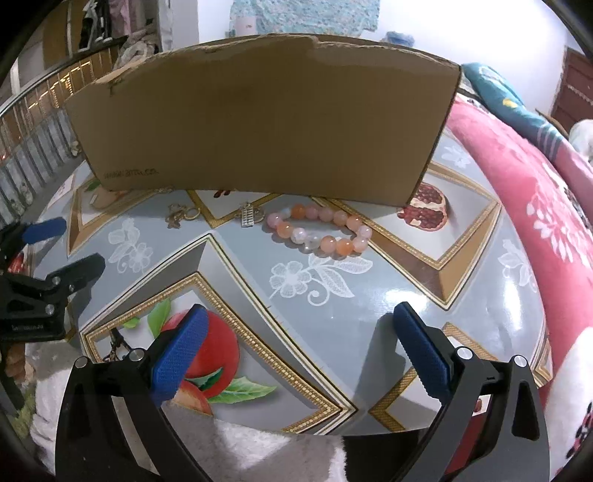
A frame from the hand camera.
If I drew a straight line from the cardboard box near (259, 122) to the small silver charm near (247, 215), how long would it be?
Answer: 6.5 cm.
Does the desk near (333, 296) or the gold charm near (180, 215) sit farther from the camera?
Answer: The gold charm.
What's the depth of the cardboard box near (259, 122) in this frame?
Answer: 11.1 cm.
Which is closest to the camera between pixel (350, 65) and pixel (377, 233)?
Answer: Pixel (350, 65).
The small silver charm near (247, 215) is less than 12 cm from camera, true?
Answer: No.
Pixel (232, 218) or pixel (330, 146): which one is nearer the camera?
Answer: Pixel (330, 146).
